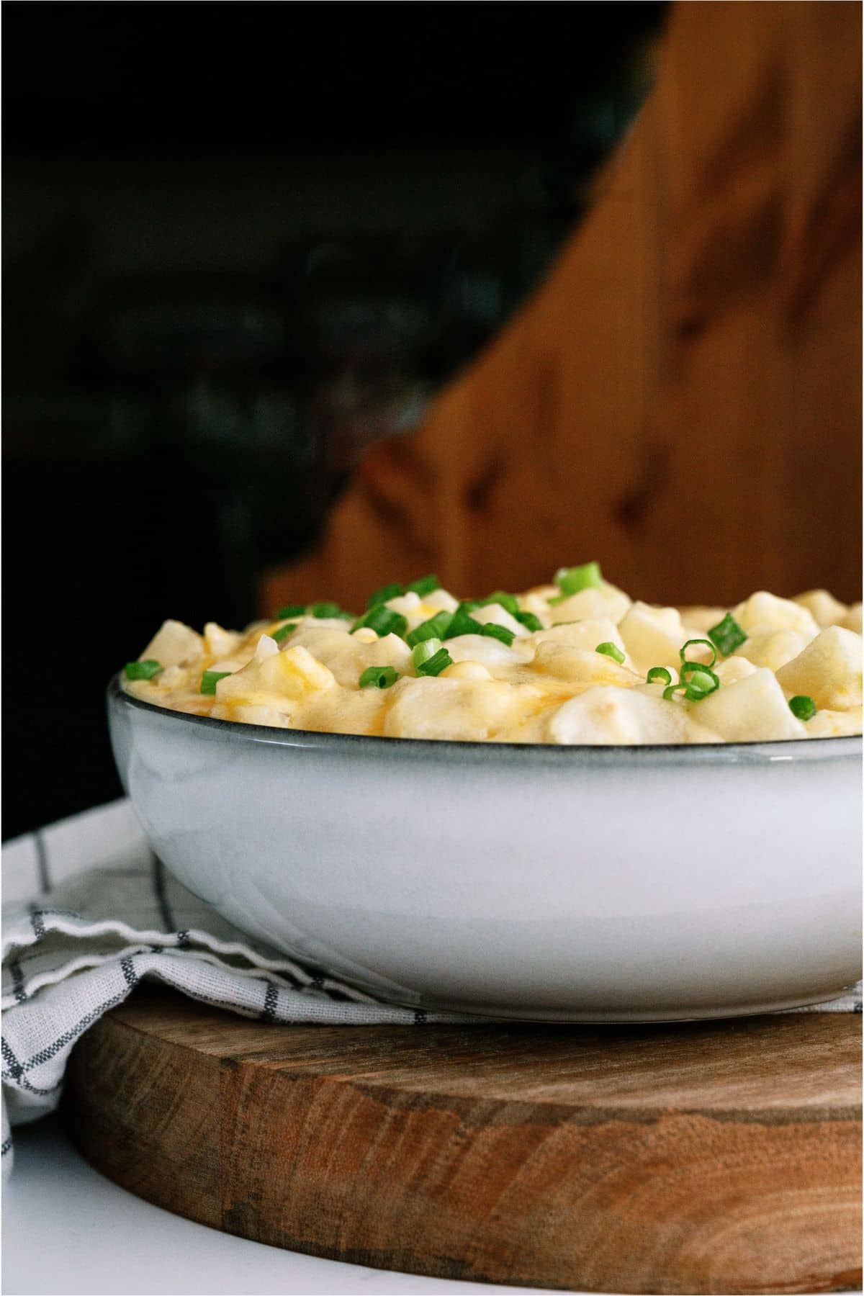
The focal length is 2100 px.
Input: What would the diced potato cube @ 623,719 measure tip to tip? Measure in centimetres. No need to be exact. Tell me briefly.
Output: 3 centimetres or so.
